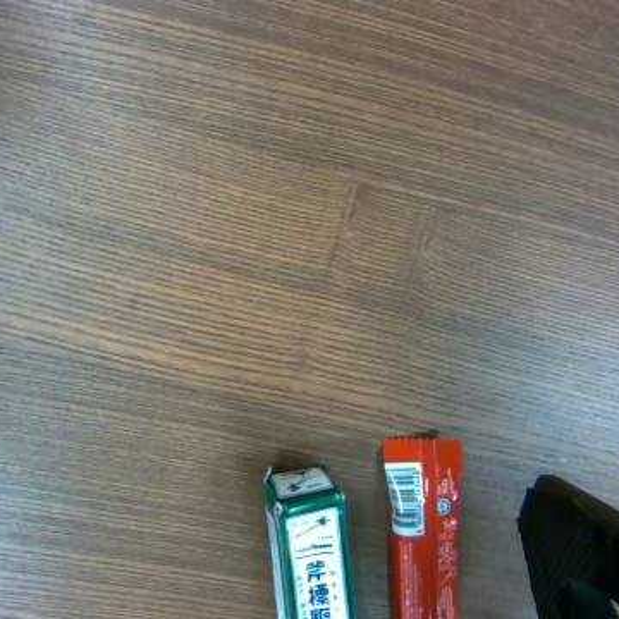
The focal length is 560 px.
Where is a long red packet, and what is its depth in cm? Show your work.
Pixel: (422, 458)
Edge pixels: (392, 528), (458, 528)
Size in pixels = 458 - 392 = 66 px
Physical size ≈ 3.0 cm
Depth = focal length * physical size / size in pixels = 560 * 3.0 / 66 = 25.5 cm
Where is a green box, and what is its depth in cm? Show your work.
Pixel: (306, 501)
Edge pixels: (273, 548), (346, 540)
Size in pixels = sqrt((346 - 273)^2 + (548 - 540)^2) = 73 px
Physical size ≈ 3.0 cm
Depth = focal length * physical size / size in pixels = 560 * 3.0 / 73 = 23.0 cm
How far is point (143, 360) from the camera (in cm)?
23.6
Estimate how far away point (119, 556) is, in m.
0.245
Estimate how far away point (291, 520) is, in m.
0.221
